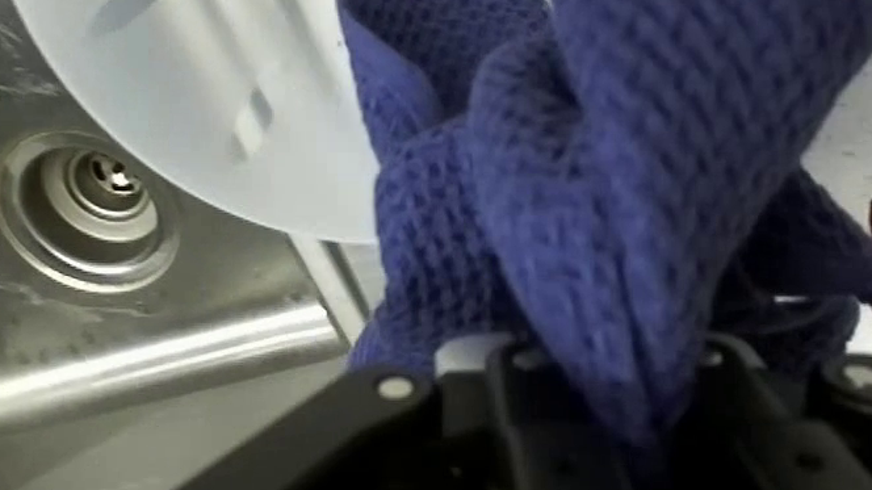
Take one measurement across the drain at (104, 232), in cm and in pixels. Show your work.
Real span ≈ 11.4 cm
Endpoints: (3, 158), (161, 273)
Span in pixels = √((161 − 3)² + (273 − 158)²) = 195 px
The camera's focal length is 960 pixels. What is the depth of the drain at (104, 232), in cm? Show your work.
Distance from the camera = focal length × real span ÷ span in pixels = 960 × 11.4 ÷ 195 = 56.1 cm
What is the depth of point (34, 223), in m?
0.580
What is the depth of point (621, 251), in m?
0.118
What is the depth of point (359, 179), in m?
0.352
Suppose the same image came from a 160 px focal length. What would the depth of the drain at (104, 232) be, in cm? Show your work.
Distance from the camera = focal length × real span ÷ span in pixels = 160 × 11.4 ÷ 195 = 9.4 cm
